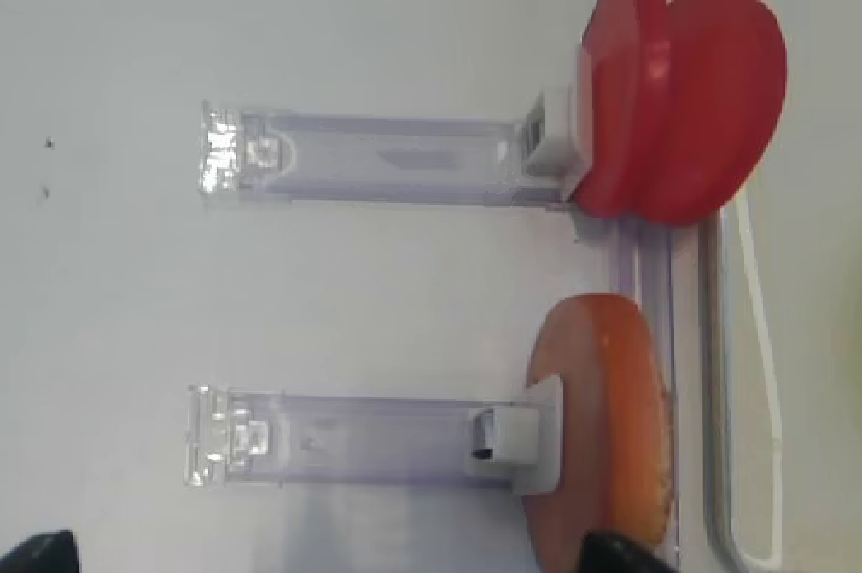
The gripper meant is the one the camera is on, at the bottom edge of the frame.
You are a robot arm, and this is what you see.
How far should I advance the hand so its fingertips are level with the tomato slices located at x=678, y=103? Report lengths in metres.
The tomato slices located at x=678, y=103 is 0.179 metres ahead.
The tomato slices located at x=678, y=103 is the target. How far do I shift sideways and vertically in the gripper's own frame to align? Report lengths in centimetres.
Shift 11.5 centimetres to the right and 5.2 centimetres up.
